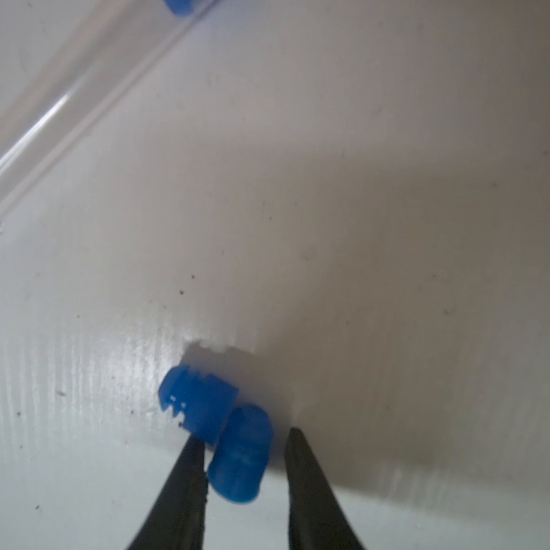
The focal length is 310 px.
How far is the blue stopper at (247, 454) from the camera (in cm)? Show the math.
True span ≈ 1.4 cm
Edges: (217, 445), (267, 461)
Apparent span = √((267 − 217)² + (461 − 445)²) = 52 px
Distance = focal length × true span ÷ apparent span = 310 × 1.4 ÷ 52 = 8.3 cm
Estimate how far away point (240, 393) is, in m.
0.101
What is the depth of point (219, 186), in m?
0.089
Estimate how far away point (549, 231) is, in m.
0.082
